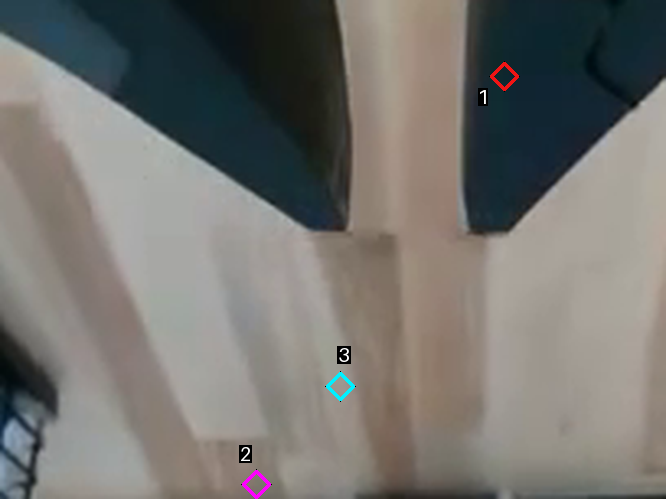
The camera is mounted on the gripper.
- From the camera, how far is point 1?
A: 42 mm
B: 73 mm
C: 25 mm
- B: 73 mm
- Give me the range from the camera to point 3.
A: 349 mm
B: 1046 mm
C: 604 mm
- C: 604 mm
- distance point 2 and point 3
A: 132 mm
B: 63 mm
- A: 132 mm
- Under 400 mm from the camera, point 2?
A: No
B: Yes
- A: No
